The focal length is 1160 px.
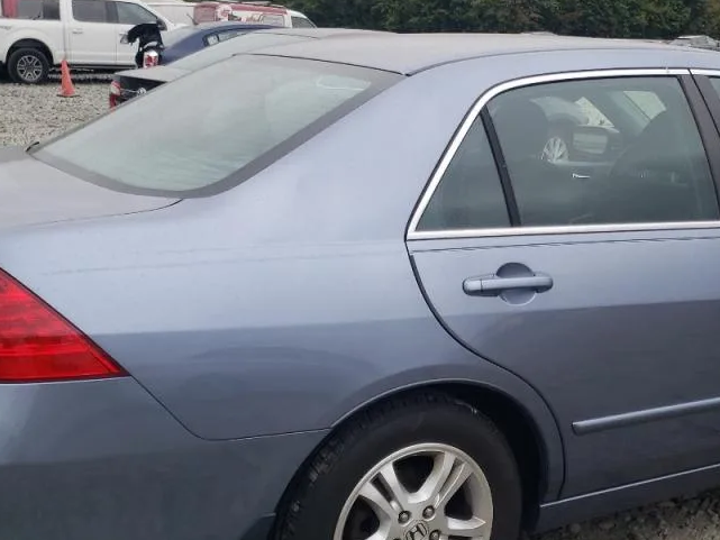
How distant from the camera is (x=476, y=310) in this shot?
2.80 m

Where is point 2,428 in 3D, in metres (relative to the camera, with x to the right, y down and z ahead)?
(-0.70, 0.32, 2.36)

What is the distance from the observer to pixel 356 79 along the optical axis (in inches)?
124

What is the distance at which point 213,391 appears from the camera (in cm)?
249

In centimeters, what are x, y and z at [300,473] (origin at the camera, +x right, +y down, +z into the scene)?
(-14, 47, 266)

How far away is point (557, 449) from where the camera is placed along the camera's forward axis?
2.99 meters

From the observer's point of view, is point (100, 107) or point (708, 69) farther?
point (100, 107)

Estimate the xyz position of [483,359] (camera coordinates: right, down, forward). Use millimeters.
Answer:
(301, 219, 2793)

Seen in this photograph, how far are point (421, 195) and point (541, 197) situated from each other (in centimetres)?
39

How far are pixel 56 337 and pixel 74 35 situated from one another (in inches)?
861

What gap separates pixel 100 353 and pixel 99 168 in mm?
868

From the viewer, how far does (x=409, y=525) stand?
9.24 ft

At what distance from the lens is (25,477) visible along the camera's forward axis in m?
2.38

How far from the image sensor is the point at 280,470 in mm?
2595

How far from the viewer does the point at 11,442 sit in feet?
7.75

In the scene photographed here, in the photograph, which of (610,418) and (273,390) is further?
(610,418)

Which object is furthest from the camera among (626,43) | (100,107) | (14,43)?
(14,43)

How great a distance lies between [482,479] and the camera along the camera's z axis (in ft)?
9.50

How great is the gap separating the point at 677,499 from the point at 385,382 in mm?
1657

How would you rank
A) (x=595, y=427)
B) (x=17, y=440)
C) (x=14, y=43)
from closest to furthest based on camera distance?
(x=17, y=440) → (x=595, y=427) → (x=14, y=43)

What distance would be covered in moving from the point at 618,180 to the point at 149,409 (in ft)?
4.95

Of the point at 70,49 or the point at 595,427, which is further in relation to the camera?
the point at 70,49

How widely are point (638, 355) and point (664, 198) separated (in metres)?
0.51
